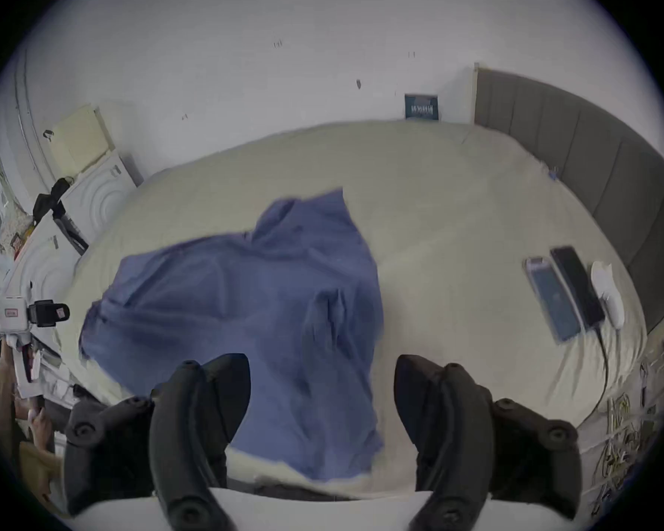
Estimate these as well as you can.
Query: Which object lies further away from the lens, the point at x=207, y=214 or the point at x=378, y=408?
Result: point at x=207, y=214
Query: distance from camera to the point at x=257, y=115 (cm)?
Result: 87.0
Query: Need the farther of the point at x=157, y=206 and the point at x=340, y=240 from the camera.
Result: point at x=157, y=206
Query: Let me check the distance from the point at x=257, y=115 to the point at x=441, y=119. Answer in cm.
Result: 95.5
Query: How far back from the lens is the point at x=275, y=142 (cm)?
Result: 79.2
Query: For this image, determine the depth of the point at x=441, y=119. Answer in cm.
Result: 83.4
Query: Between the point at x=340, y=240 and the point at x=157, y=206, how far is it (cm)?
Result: 74.0
